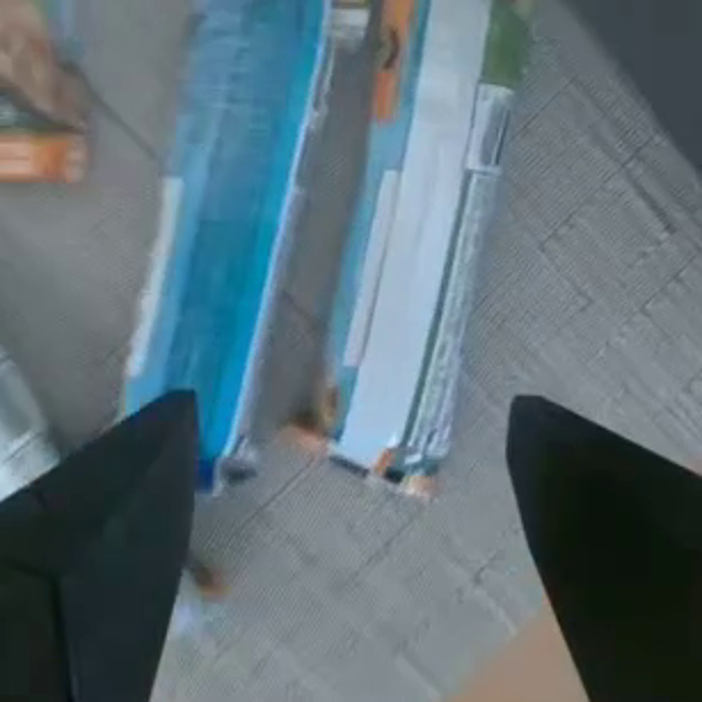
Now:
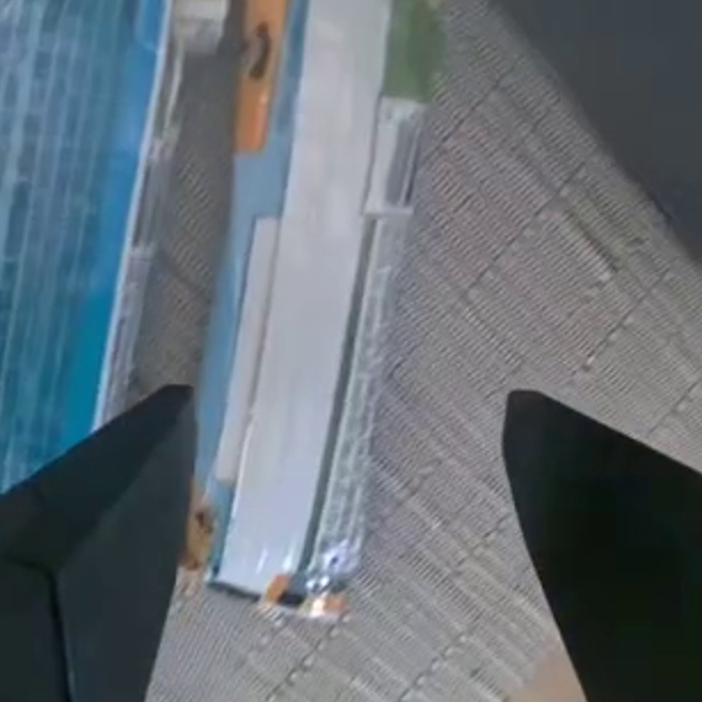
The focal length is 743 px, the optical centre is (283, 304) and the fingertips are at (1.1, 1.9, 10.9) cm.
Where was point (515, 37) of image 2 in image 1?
[591, 43]
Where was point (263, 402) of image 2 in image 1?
[380, 310]
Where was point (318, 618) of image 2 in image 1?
[414, 496]
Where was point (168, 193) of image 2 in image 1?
[318, 151]
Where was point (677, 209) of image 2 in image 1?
out of view
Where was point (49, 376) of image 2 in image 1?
[232, 273]
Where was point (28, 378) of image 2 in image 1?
[218, 274]
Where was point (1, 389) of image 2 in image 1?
[198, 281]
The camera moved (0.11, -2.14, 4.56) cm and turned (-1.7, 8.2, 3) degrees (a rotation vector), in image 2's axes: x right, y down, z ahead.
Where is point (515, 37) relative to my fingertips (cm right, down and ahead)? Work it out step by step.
Match in image 1: (591, 43)
Lens distortion: small
Corrected for the turn = (591, 43) rotated by (1.7, -8.2, -3) degrees = (461, 18)
Shift in x = 461 − 515 = -54 px
Pixels from centre = 461 − 283 = 178 px
Depth = (focal length × move right − pixels from centre × move ahead) ÷ shift = (743 × 0.11 − 178 × 4.56) ÷ (-54) = (81.73 − 811.68) ÷ (-54) = -729.95 ÷ (-54) = 13.5 cm
Right of the camera = (x − centre x) × depth ÷ focal length = (515 − 283) × 13.5 ÷ 743 = 4.2 cm
Down from the camera = (y − centre y) × depth ÷ focal length = (37 − 304) × 13.5 ÷ 743 = -4.9 cm
Offset = (right, down, depth) − fingertips = (4.2, -4.9, 13.5) − (1.1, 1.9, 10.9) = (3.1, -6.8, 2.6) cm
Would closing now pinch that exact spot? no
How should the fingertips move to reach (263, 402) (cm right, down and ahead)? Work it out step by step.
Match in image 1: (380, 310)
Lens distortion: small
Corrected for the turn = (380, 310) rotated by (1.7, -8.2, -3) degrees = (273, 286)
Shift in y = 286 − 402 = -116 px
Pixels from centre = 286 − 304 = -18 px
Depth = (focal length × move down − pixels from centre × move ahead) ÷ shift = (743 × (-2.14) − (-18) × 4.56) ÷ (-116) = (-1590.02 − (-82.08)) ÷ (-116) = -1507.94 ÷ (-116) = 13.0 cm
Right of the camera = (x − centre x) × depth ÷ focal length = (263 − 283) × 13.0 ÷ 743 = -0.3 cm
Down from the camera = (y − centre y) × depth ÷ focal length = (402 − 304) × 13.0 ÷ 743 = 1.7 cm
Offset = (right, down, depth) − fingertips = (-0.3, 1.7, 13.0) − (1.1, 1.9, 10.9) = (-1.4, -0.2, 2.1) cm
Would closing now pinch that exact spot? no
